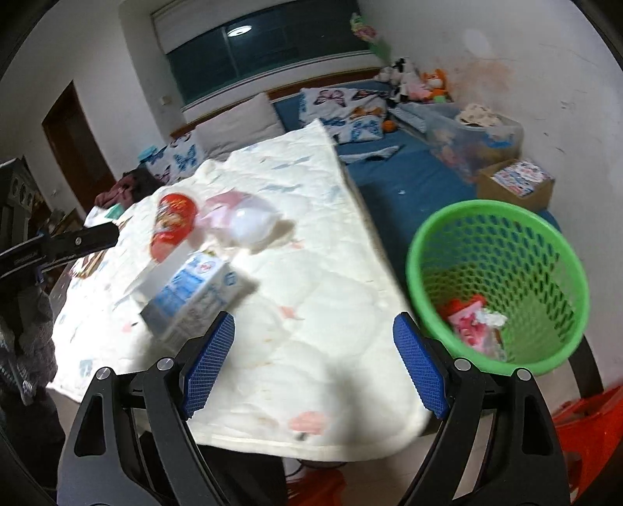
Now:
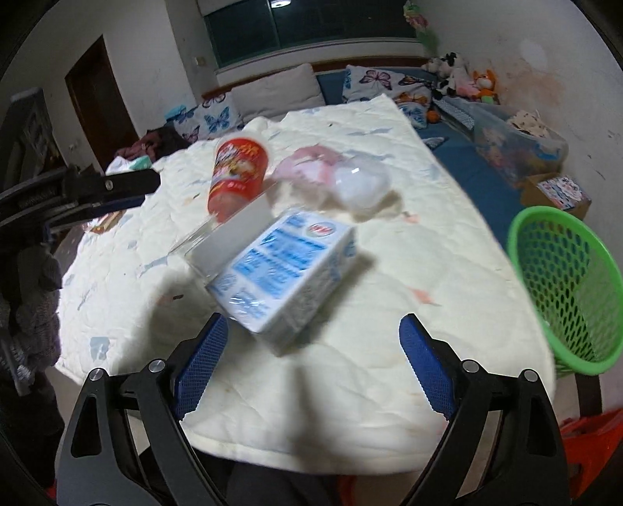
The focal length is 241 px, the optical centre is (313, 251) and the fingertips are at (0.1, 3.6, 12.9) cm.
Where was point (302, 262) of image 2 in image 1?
[189, 292]
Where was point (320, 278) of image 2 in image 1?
[202, 303]
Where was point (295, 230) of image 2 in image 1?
[192, 269]
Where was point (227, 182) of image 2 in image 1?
[160, 234]
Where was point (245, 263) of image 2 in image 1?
[160, 296]
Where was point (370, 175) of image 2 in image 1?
[259, 213]
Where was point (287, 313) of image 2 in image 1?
[180, 328]
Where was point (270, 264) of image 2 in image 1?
[173, 296]
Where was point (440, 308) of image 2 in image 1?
[303, 321]
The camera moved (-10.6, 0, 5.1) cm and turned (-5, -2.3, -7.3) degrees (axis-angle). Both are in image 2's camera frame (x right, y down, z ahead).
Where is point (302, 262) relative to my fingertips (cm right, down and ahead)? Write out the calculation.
In image 1: (189, 292)
Lens distortion: too large to triangulate
Estimated depth: about 16.3 cm
Right of the camera = (x - centre x) * depth / focal length = (302 - 313) * 16.3 / 241 = -0.7 cm
Down from the camera = (y - centre y) * depth / focal length = (262 - 251) * 16.3 / 241 = 0.7 cm
From the fingertips = (right, down, depth) - fingertips = (-0.7, 0.7, 16.3) - (0.1, 3.6, 12.9) = (-0.8, -2.9, 3.4) cm
Between the fingers? no
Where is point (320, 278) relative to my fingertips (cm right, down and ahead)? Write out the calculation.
In image 1: (202, 303)
Lens distortion: too large to triangulate
Estimated depth: about 16.3 cm
Right of the camera = (x - centre x) * depth / focal length = (320 - 313) * 16.3 / 241 = 0.5 cm
Down from the camera = (y - centre y) * depth / focal length = (278 - 251) * 16.3 / 241 = 1.8 cm
From the fingertips = (right, down, depth) - fingertips = (0.5, 1.8, 16.3) - (0.1, 3.6, 12.9) = (0.4, -1.8, 3.4) cm
Between the fingers? no
